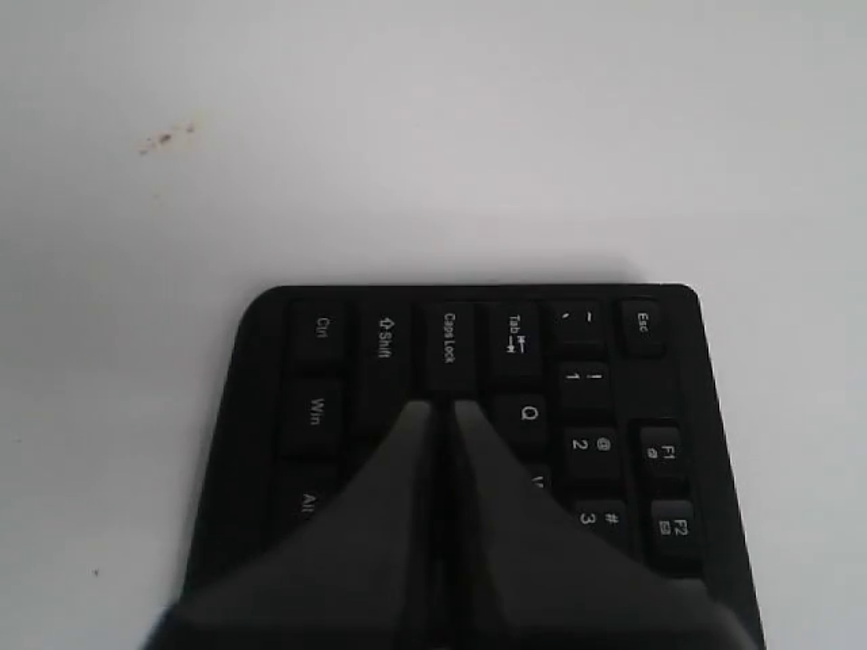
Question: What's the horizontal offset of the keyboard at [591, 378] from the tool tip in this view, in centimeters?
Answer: 4 to the right

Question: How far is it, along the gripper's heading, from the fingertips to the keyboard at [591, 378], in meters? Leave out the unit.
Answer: 0.07

